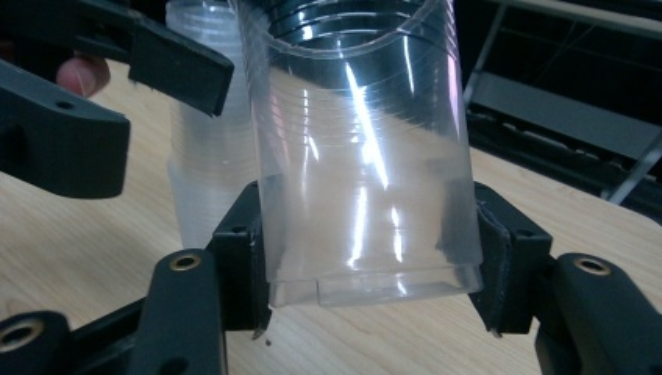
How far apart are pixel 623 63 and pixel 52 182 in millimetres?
1996

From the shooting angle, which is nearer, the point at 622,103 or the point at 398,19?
the point at 398,19

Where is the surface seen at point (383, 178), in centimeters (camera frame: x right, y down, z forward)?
(1.1, -0.2, 7.1)

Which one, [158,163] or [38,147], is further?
[158,163]

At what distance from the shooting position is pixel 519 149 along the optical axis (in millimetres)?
1837

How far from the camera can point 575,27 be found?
1.42 metres

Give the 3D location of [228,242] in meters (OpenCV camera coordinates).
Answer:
(-0.021, 0.011, 0.069)

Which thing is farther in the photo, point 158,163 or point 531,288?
point 158,163

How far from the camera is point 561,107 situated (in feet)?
4.81

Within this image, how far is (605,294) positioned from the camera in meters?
0.06

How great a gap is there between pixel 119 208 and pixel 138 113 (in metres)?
0.18

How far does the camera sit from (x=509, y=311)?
0.07 metres

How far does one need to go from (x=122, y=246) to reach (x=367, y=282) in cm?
26.8

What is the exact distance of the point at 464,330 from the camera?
255 mm

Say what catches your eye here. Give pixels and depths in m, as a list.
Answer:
- cup (359, 157): 0.071 m

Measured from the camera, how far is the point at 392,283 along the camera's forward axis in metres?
0.07

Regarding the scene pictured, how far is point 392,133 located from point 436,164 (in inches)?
0.47

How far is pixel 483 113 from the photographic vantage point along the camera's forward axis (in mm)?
2027
